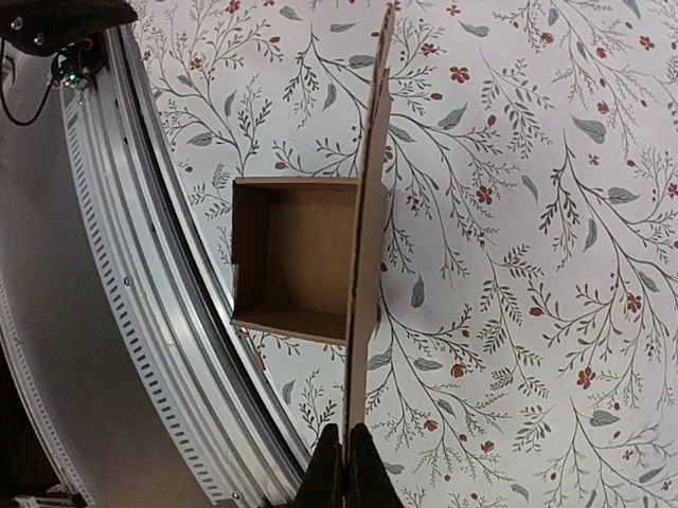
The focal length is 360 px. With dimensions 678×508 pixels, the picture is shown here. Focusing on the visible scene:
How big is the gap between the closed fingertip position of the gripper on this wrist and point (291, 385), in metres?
0.24

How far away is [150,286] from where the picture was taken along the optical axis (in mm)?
358

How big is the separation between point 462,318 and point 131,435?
43.6 cm

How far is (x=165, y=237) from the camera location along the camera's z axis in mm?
350

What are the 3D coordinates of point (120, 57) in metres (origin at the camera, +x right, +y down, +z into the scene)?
(-0.295, -0.260, 0.373)

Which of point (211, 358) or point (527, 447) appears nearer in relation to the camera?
point (527, 447)

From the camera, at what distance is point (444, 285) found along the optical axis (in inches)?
10.94

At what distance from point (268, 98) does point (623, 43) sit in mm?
342

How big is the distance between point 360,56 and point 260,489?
44.8 cm

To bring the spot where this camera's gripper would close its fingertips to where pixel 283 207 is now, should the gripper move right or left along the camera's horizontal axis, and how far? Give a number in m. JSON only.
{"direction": "left", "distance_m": 0.048}

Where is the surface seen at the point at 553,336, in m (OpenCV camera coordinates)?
(0.173, 0.068, 0.254)

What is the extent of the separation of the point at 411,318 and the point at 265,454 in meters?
0.21

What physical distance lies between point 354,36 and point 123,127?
0.29m

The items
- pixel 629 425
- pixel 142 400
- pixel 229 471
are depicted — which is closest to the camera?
pixel 629 425

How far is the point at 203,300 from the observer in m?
0.34

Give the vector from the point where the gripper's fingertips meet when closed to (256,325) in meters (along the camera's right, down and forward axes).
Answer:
(-0.061, 0.000, 0.159)

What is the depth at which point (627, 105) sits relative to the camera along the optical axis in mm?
226

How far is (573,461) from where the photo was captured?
9.71 inches

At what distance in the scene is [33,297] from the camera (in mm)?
441

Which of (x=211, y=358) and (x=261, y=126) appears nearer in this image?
(x=261, y=126)

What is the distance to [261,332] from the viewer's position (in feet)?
1.06

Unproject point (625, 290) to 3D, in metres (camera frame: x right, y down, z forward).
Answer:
(0.237, 0.032, 0.235)

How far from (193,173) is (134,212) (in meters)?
0.10

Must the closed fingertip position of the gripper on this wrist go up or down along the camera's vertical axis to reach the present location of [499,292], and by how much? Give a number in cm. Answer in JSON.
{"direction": "up", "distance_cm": 2.1}

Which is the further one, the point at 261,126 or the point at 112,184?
the point at 112,184

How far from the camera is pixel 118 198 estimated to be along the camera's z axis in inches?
14.54

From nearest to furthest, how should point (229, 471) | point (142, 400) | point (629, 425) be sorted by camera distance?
point (629, 425) → point (229, 471) → point (142, 400)
